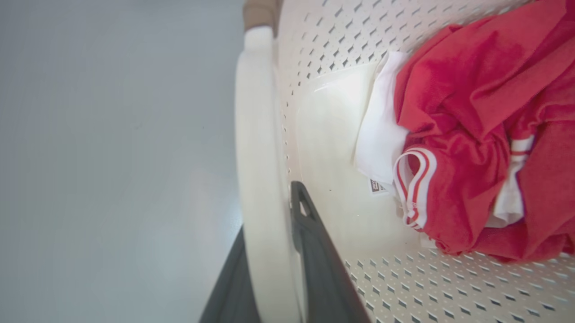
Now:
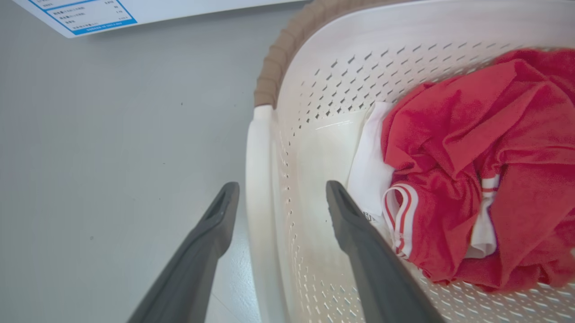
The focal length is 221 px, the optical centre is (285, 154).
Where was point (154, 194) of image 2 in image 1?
[133, 167]
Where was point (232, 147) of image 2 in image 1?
[219, 110]
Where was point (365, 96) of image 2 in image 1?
[377, 43]
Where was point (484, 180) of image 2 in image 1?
[515, 142]
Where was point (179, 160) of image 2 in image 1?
[158, 127]
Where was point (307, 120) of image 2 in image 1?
[308, 75]
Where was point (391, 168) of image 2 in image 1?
[405, 131]
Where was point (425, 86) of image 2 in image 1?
[451, 29]
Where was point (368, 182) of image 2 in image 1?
[378, 147]
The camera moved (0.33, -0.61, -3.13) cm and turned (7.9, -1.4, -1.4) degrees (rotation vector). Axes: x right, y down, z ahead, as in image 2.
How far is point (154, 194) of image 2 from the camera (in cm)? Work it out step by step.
In image 1: (133, 167)
Lens distortion: small
Without the rotation = (133, 167) rotated by (-7.9, 1.4, 1.4) degrees = (138, 194)
Disparity in x = 138 - 154 = -16 px
Pixels from centre = 138 - 285 = -147 px
Depth = (focal length * move right - pixels from centre * move ahead) / disparity = (221 * 0.33 - (-147) * (-3.13)) / (-16) = (72.93 - 460.11) / (-16) = -387.18 / (-16) = 24.2 cm
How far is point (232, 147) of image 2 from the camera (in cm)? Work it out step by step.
In image 1: (219, 110)
Lens distortion: small
Without the rotation = (219, 110) rotated by (-7.9, 1.4, 1.4) degrees = (227, 140)
Disparity in y = 140 - 147 = -7 px, too small to triangulate
Depth: about 24.2 cm
